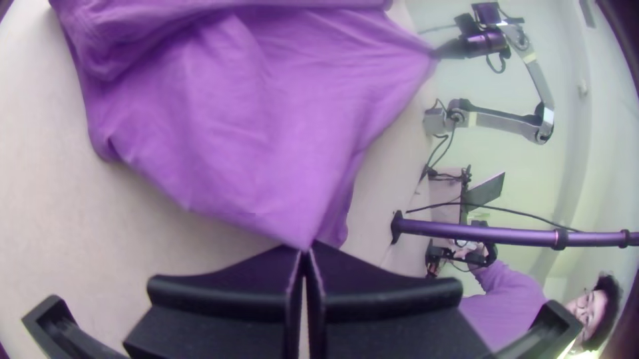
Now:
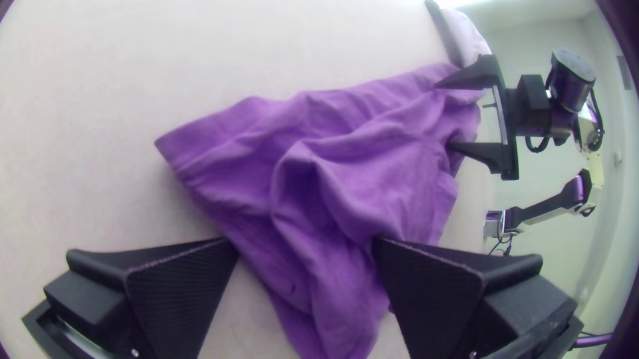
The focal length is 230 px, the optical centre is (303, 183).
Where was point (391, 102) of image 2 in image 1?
out of view
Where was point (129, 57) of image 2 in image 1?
out of view
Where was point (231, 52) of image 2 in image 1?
out of view
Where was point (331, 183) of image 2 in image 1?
out of view
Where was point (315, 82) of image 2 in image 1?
out of view
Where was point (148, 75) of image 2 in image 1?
out of view
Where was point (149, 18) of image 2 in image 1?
out of view
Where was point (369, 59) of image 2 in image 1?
out of view
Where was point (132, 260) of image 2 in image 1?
on the gripper
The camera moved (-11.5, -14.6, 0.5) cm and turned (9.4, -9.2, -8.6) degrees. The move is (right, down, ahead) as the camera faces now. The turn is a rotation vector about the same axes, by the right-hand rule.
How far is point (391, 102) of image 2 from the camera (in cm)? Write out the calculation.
In image 1: out of view, so can't triangulate
Depth by eye ~ 15.2 cm
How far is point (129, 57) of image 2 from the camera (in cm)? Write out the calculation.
In image 1: out of view, so can't triangulate
Depth by eye ~ 7.0 cm
